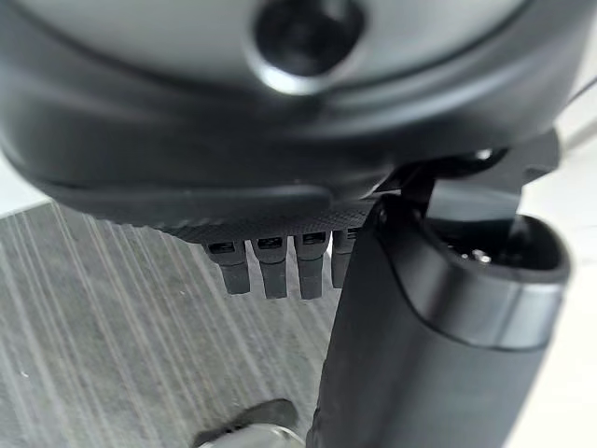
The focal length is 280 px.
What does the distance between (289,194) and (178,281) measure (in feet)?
1.991

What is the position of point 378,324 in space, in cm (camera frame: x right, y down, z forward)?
(1.5, 2.0, 6.2)

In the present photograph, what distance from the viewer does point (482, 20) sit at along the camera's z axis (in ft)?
0.140

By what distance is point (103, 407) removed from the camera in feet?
1.722

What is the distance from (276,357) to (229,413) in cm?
13.0

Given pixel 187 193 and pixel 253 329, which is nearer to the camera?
pixel 187 193

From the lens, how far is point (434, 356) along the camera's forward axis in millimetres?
54

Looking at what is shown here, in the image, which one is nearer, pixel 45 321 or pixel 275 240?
pixel 275 240

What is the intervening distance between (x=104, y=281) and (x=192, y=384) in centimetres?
28.3

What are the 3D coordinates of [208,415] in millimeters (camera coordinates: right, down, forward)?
(-198, 343, 536)

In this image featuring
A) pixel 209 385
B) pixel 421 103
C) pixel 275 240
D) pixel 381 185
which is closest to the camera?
pixel 421 103

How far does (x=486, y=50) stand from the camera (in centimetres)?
4.5

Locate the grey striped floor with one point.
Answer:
(104,327)

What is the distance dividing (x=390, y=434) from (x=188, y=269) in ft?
1.991

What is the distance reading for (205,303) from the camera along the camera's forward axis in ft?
1.922

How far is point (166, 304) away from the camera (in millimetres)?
582

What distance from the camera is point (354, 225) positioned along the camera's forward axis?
100 millimetres

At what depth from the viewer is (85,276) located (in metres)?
0.588
